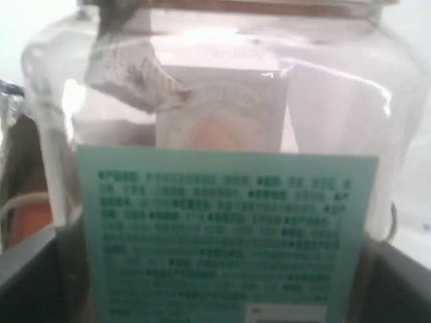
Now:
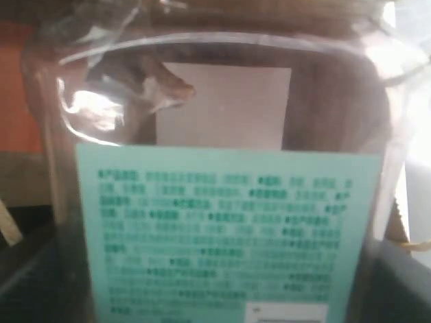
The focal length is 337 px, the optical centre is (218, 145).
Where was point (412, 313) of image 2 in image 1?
on the gripper
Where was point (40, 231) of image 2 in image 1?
on the gripper
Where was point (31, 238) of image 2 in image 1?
on the gripper
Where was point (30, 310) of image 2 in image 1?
on the gripper
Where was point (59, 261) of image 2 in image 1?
on the gripper
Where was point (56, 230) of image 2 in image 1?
on the gripper
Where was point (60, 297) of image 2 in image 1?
on the gripper
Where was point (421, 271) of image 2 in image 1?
on the gripper
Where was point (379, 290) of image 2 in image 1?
on the gripper
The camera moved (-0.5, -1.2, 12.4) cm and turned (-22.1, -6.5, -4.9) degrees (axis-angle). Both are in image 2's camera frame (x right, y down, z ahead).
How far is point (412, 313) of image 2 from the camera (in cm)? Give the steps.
Same point in image 1: it moves with the camera, so can't triangulate
Estimated depth ≈ 8.0 cm
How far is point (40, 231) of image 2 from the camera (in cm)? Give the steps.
Same point in image 1: it moves with the camera, so can't triangulate
Estimated depth ≈ 9.2 cm
